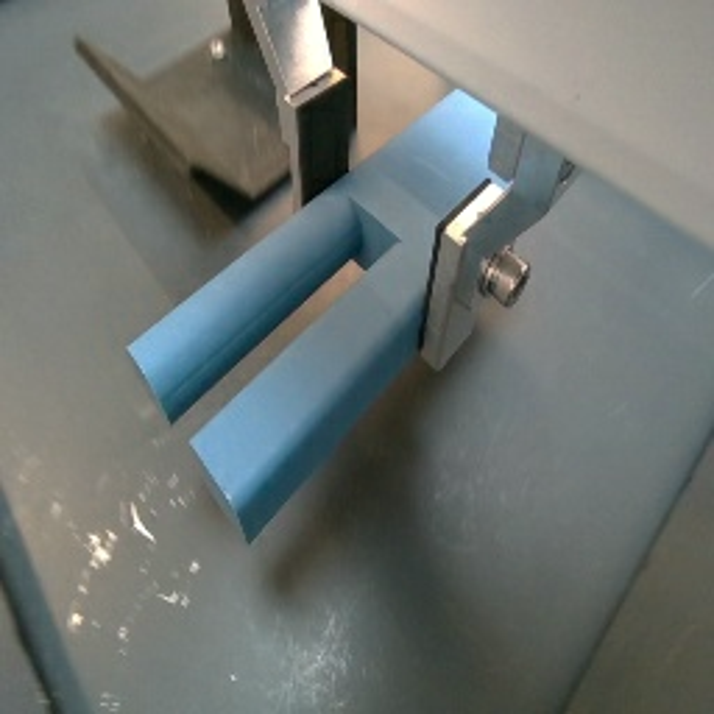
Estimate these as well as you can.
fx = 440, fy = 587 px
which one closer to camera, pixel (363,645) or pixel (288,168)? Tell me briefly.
pixel (363,645)

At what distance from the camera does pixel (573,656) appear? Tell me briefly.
Maybe 140 mm.

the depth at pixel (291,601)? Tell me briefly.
Approximately 150 mm.

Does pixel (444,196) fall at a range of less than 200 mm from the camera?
yep

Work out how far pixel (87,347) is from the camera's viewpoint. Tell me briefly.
199 mm, roughly.

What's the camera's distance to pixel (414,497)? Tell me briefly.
165 mm, roughly.

